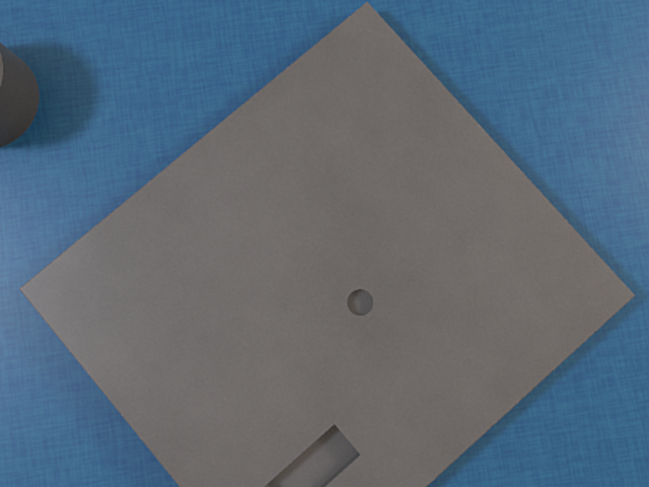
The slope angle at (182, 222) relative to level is 0 deg.
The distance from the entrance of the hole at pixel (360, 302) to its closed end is 0.3 cm.
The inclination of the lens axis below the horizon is 84 deg.
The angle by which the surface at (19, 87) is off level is 90 deg.
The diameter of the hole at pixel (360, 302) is 1.2 cm.
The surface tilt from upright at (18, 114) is 0 deg.
